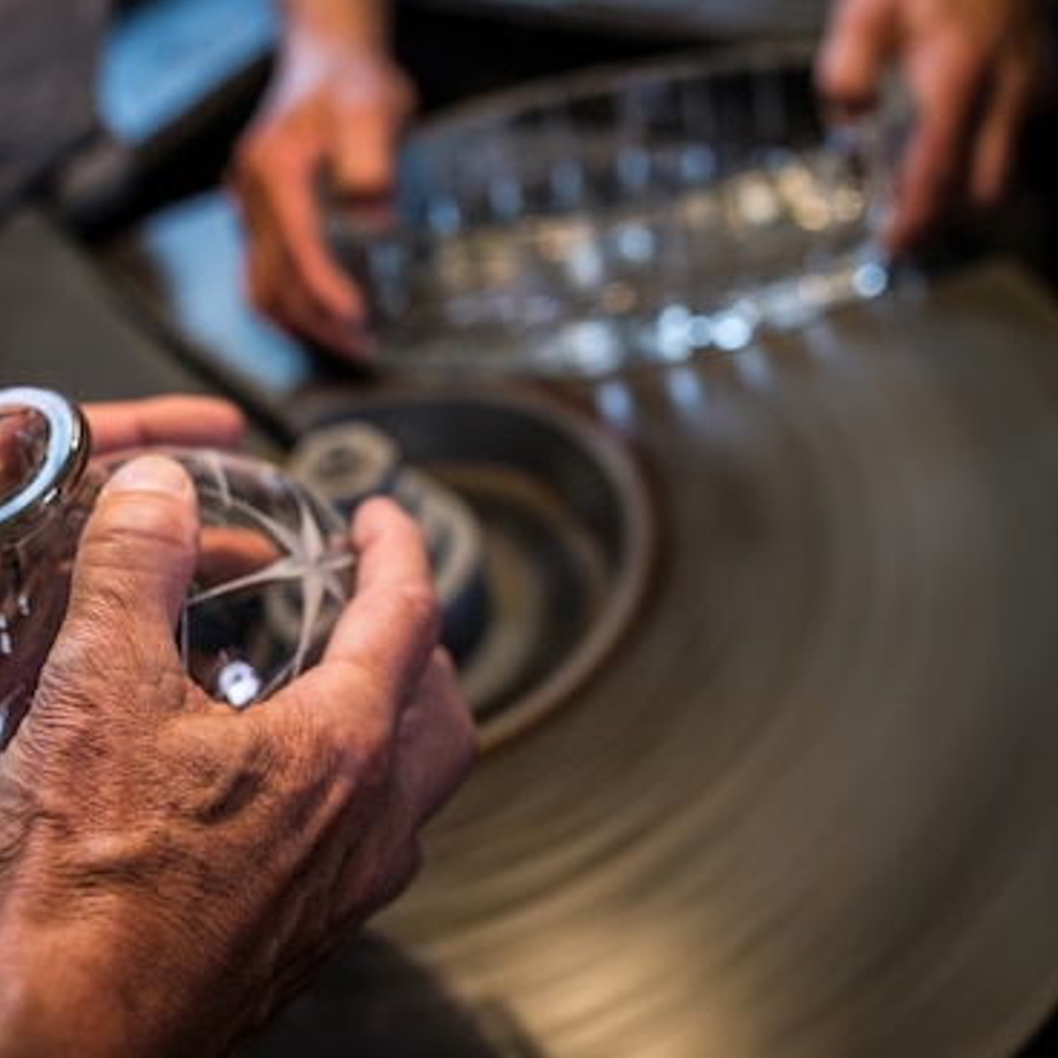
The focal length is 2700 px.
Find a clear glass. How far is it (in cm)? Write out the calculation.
Position in the image: (625, 217)
Endpoints: (355, 274), (895, 159)
Size in the image = √((895 - 355)² + (274 - 159)²) = 552 px
Physical size ≈ 27.0 cm
Distance from the camera = focal length × physical size / size in the image = 2700 × 27.0 / 552 = 132.1 cm
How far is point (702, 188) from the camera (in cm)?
133.1
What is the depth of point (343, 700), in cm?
81.3
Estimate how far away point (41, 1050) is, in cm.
73.2
